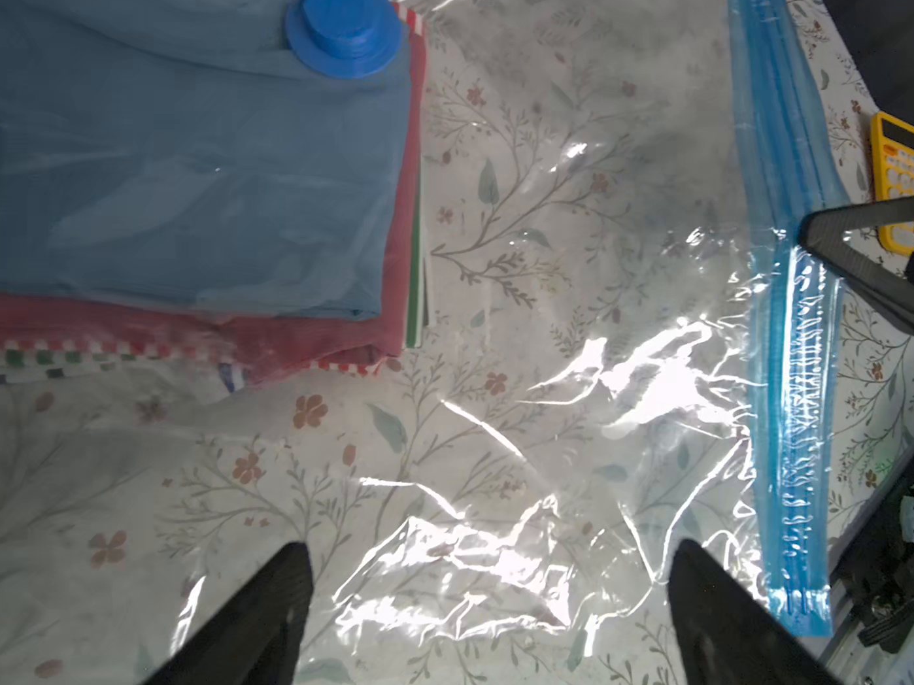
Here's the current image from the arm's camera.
**Does hugging the left side of the frame give less or more clearance from the blue zip strip than hugging the right side? Answer in JSON.**
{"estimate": "more"}

**Compared with panning left, does panning the camera right carry less or more chance of the blue zip strip blocking the middle of the view? Answer in JSON.**
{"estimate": "more"}

